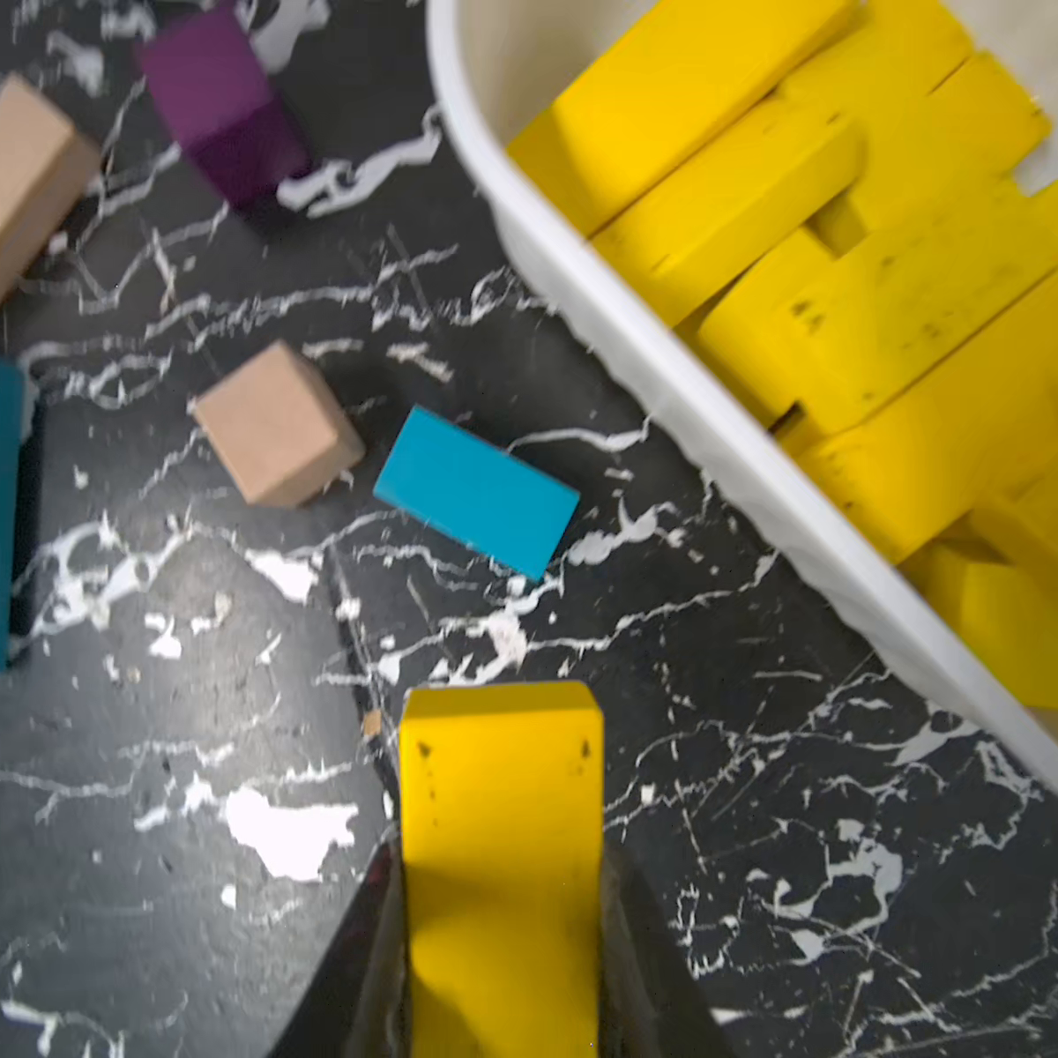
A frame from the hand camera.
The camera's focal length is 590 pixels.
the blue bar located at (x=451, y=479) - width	2.5 centimeters
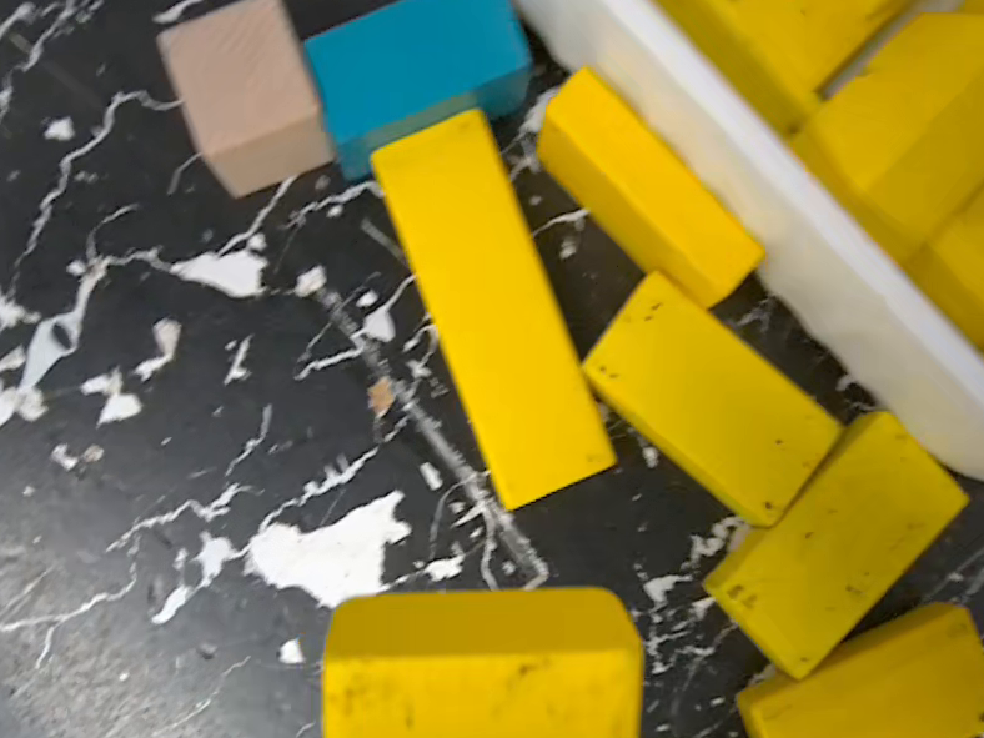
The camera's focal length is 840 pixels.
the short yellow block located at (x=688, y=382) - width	3.3 centimeters
